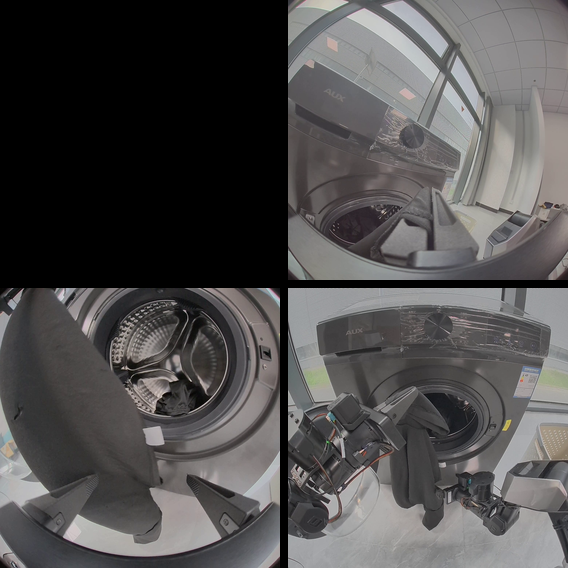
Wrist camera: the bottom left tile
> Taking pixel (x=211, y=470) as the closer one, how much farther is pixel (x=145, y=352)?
roughly 18.5 centimetres
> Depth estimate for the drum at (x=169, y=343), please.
roughly 29.5 centimetres
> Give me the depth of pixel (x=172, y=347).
roughly 29.8 centimetres
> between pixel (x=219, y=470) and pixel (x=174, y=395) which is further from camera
pixel (x=174, y=395)
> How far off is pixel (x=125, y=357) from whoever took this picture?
roughly 42.5 centimetres
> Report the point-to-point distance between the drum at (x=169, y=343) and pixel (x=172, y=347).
roughly 2.4 centimetres
